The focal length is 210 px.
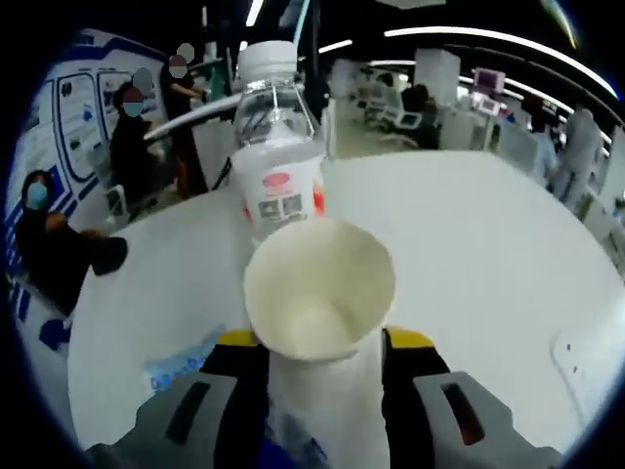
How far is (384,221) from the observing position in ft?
0.792

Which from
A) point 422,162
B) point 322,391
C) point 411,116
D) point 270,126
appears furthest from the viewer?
point 411,116

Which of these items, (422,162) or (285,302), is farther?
(422,162)

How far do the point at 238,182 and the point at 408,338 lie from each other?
0.406ft

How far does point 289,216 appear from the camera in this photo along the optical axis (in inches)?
4.72

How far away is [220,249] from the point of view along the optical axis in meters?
0.215

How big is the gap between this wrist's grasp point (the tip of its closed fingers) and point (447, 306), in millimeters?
102

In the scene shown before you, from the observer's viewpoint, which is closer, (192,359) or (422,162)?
(192,359)

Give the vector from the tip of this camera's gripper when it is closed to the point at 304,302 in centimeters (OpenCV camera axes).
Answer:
(-2.3, -1.5, -0.2)

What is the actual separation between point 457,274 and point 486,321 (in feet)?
0.199

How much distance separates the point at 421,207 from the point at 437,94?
5292 millimetres

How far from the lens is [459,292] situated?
160mm

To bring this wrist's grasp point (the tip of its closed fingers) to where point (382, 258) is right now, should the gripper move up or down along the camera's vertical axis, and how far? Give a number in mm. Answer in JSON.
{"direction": "up", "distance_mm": 45}

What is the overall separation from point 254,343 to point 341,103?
4723mm

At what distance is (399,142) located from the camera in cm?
286.3

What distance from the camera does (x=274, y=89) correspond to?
0.084 metres

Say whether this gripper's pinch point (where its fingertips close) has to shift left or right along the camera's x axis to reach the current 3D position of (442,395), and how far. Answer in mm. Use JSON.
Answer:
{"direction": "right", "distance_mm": 27}

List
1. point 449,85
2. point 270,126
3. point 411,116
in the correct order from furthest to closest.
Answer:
point 449,85
point 411,116
point 270,126

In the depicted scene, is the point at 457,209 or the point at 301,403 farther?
the point at 457,209

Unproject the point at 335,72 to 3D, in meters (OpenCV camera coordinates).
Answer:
(0.299, -3.786, 3.614)

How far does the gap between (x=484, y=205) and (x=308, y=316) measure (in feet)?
1.104

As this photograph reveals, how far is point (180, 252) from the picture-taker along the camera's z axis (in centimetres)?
21.4

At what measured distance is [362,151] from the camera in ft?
8.218

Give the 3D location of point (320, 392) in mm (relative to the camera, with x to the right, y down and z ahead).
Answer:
(-1, 104, 111)

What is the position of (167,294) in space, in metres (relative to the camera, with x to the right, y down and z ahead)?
(-0.164, 0.060, 0.168)

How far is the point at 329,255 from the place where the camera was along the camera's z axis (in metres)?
0.118
